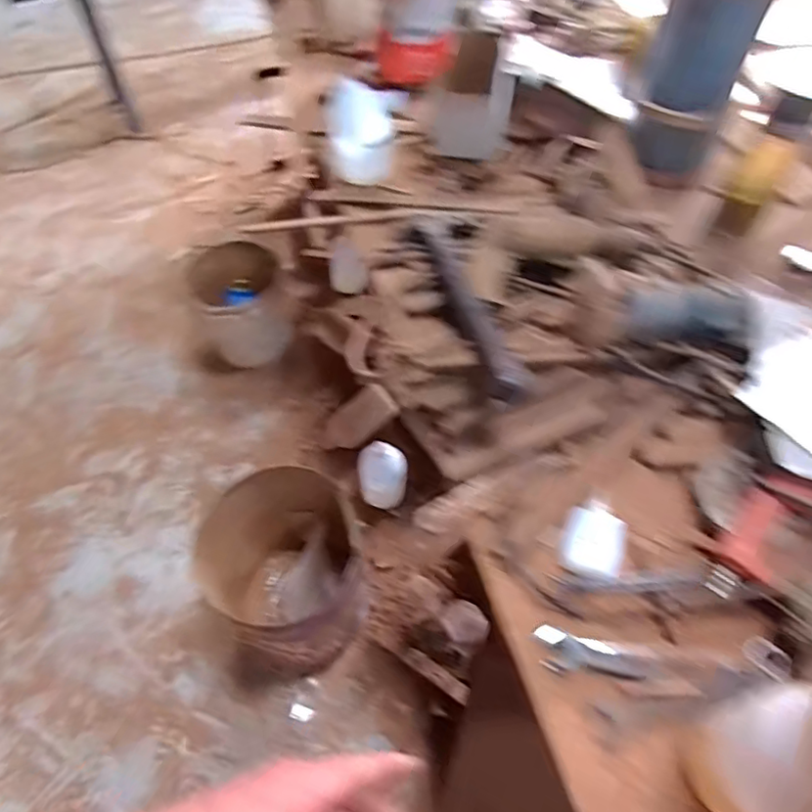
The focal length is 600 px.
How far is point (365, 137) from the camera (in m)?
0.985
